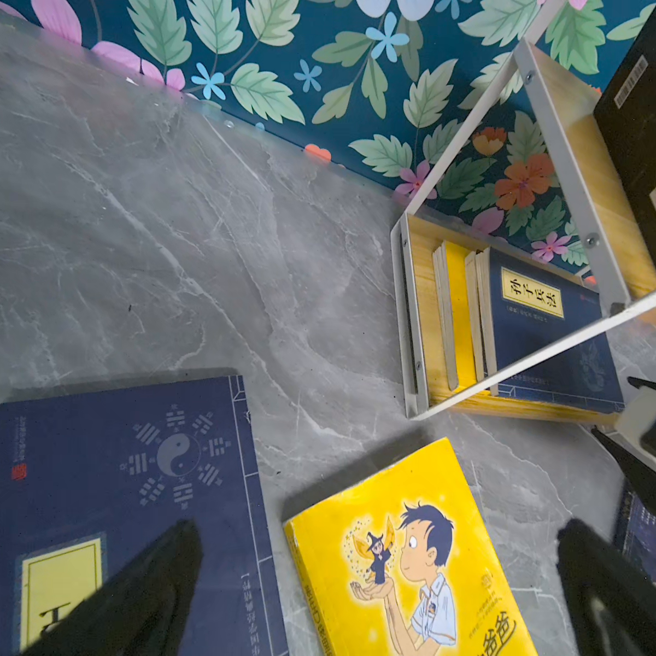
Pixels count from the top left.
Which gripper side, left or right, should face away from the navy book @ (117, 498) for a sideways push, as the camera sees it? right
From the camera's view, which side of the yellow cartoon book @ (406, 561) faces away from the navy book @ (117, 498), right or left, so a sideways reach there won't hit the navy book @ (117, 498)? right
